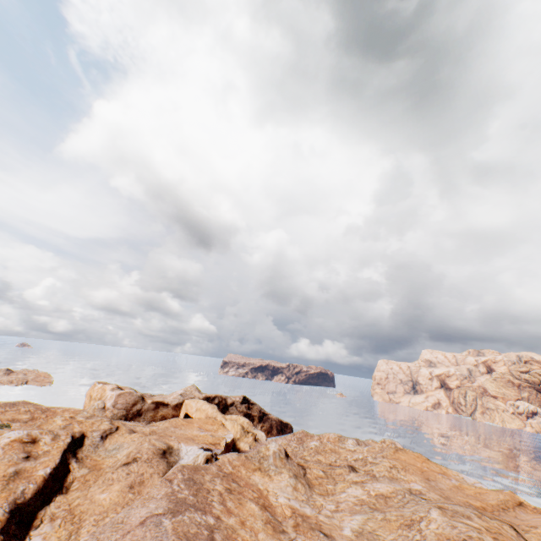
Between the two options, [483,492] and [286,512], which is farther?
[483,492]

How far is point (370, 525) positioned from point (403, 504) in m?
4.76

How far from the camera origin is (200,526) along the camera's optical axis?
1650cm

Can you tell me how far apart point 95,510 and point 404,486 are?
27962mm

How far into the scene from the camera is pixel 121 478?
78.6 feet

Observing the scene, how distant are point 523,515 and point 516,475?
215 feet

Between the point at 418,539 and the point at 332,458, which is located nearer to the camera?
the point at 418,539

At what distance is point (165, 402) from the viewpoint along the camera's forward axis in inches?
2307

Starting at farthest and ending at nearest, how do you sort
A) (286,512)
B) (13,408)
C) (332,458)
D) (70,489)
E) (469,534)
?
1. (13,408)
2. (332,458)
3. (70,489)
4. (286,512)
5. (469,534)

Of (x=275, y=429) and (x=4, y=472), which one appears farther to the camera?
(x=275, y=429)

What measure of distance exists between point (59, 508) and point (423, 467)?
36.7 m

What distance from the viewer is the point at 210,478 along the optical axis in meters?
23.0

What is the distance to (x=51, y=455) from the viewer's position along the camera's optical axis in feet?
83.4

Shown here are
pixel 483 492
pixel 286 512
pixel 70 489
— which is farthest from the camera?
pixel 483 492

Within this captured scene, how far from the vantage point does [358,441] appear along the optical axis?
173ft

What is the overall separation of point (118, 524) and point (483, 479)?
82.1 m

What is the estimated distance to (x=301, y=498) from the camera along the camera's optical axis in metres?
24.2

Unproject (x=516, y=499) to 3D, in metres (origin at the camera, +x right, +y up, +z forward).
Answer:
(25.09, -23.29, 27.55)

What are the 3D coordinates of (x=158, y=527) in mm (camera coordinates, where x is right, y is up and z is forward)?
(-6602, -15123, 15945)

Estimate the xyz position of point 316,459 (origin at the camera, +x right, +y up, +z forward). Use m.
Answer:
(6.17, -25.30, 36.22)

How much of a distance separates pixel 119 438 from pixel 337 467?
26281 millimetres

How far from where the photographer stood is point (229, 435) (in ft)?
142

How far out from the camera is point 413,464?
32219 millimetres
